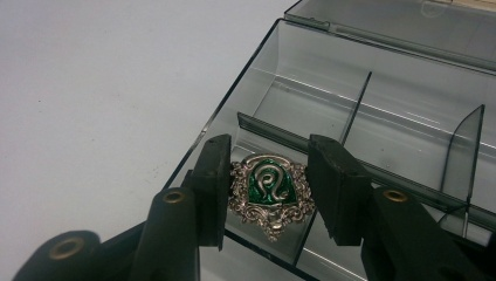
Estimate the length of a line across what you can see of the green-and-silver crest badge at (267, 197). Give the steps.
Real span ≈ 2.9 cm
Edge pixels: (231, 197), (310, 197)
Apparent span = 310 − 231 = 79 px
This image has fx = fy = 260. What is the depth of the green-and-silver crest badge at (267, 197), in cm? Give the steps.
Distance = focal length × real span / apparent span = 260 × 2.9 / 79 = 9.5 cm
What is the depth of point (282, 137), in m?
0.148
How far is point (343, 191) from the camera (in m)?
0.072
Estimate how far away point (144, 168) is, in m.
0.163
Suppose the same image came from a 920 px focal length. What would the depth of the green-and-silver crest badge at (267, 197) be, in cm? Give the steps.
Distance = focal length × real span / apparent span = 920 × 2.9 / 79 = 33.8 cm
